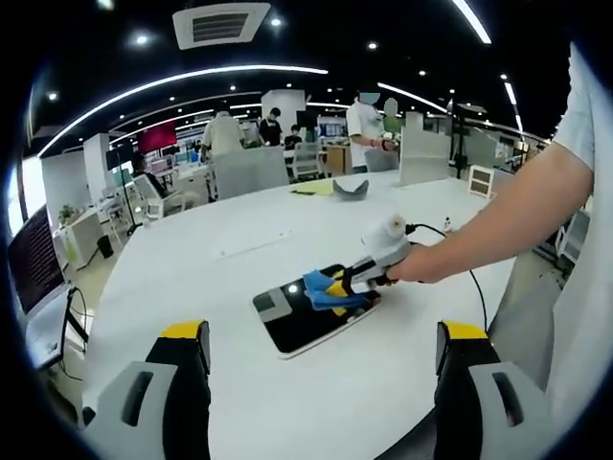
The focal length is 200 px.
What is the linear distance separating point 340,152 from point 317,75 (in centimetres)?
236.8

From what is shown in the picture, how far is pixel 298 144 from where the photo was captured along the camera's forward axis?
2933mm

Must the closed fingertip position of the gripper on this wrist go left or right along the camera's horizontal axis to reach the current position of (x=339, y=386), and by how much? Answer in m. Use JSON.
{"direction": "right", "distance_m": 0.033}

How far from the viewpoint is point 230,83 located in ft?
12.544

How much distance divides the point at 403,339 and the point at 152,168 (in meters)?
3.094

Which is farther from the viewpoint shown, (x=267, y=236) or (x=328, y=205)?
(x=328, y=205)

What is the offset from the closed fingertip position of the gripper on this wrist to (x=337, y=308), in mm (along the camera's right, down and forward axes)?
(39, 92, 252)

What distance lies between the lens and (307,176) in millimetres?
3209

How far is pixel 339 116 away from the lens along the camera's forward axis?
5.460m

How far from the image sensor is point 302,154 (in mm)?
3032

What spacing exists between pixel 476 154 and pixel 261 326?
718.1cm

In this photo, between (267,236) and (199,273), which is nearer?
(199,273)

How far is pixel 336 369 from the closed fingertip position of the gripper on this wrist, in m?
0.215

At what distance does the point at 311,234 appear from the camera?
65.4 cm

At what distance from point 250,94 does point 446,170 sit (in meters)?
6.245

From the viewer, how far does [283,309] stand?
37.8 centimetres

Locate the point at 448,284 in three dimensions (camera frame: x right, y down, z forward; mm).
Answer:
(314, 119, 410)

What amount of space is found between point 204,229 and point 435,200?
111.3cm

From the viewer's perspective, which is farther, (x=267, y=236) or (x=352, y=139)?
(x=352, y=139)

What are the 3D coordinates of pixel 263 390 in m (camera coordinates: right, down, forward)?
(-0.083, 0.232, 0.230)

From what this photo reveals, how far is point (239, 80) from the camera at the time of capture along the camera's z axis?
3771 millimetres

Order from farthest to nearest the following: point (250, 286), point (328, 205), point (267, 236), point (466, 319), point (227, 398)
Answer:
point (328, 205) > point (267, 236) > point (250, 286) > point (466, 319) > point (227, 398)

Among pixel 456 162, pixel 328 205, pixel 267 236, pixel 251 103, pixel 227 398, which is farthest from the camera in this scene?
pixel 251 103

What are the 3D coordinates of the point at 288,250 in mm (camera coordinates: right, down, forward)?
(-86, 44, 573)

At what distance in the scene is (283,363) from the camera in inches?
10.87

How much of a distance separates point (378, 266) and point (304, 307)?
0.541 ft

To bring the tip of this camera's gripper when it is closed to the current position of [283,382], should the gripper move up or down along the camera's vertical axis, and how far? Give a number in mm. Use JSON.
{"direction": "down", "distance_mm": 173}
